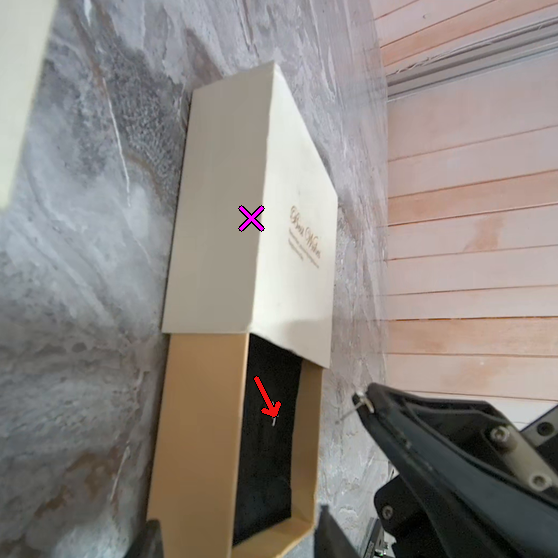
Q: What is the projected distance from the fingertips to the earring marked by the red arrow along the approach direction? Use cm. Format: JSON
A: {"answer_cm": 6.3}
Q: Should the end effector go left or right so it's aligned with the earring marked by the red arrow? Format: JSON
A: {"answer": "right"}
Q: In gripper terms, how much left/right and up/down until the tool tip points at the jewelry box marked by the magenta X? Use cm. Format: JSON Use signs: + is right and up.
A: {"right_cm": 0.4, "up_cm": 6.4}
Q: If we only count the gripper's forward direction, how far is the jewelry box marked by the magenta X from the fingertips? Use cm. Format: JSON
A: {"answer_cm": 5.5}
